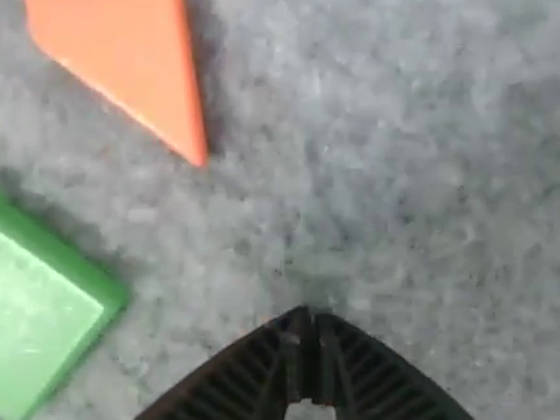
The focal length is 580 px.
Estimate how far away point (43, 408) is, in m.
0.126
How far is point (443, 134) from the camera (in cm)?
11.7
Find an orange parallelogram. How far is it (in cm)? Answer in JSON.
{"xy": [116, 25], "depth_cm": 10.2}
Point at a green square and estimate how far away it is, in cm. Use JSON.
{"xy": [12, 305], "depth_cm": 11.1}
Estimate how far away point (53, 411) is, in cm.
12.6
